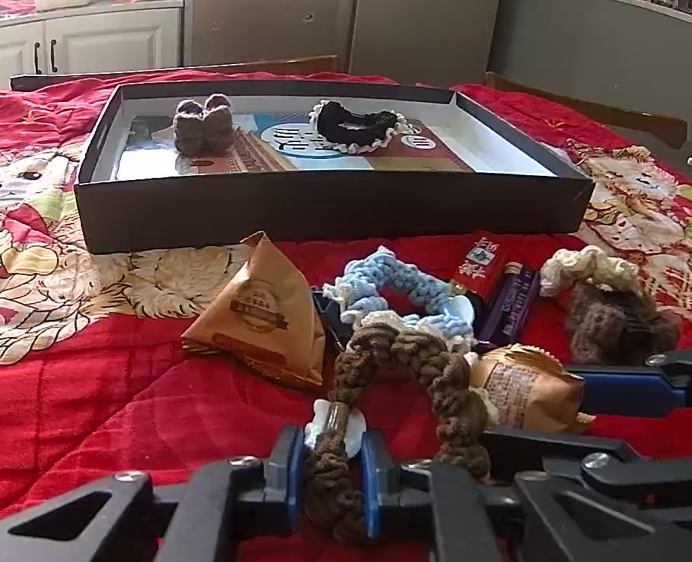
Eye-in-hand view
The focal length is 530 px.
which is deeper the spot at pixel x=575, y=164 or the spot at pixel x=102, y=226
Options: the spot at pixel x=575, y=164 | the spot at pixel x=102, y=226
the spot at pixel x=575, y=164
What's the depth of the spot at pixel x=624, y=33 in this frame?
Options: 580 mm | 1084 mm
1084 mm
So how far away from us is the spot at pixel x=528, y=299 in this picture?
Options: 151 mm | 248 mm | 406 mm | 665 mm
248 mm
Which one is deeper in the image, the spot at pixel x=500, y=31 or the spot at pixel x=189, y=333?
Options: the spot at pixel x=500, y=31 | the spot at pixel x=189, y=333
the spot at pixel x=500, y=31
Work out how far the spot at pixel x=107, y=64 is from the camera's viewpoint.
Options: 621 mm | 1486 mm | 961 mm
1486 mm
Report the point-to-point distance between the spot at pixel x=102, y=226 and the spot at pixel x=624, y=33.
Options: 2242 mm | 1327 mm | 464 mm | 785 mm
1327 mm
